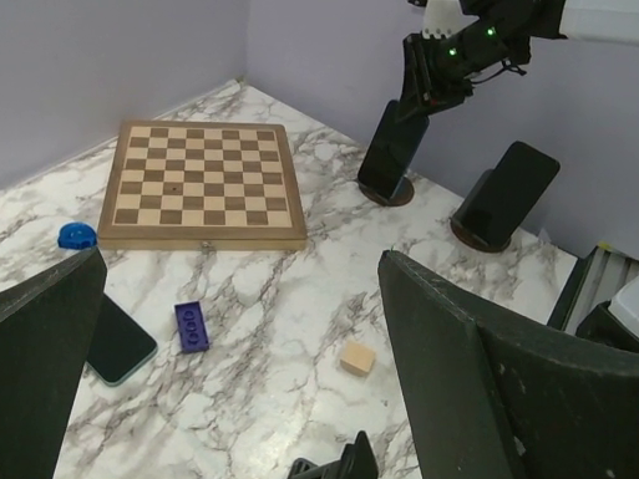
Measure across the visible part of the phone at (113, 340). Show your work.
Actual span ≈ 6.8 cm
Edges: (90, 364), (134, 320)
Span in pixels = √((134 - 90)² + (364 - 320)²) = 62 px
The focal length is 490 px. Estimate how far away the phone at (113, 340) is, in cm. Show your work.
Depth = focal length · actual span / span in pixels = 490 · 6.8 / 62 = 53.7 cm
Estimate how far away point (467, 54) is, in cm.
57.5
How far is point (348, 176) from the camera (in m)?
0.844
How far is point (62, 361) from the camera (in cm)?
12.0
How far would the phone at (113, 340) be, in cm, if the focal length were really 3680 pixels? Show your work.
Depth = focal length · actual span / span in pixels = 3680 · 6.8 / 62 = 403.6 cm
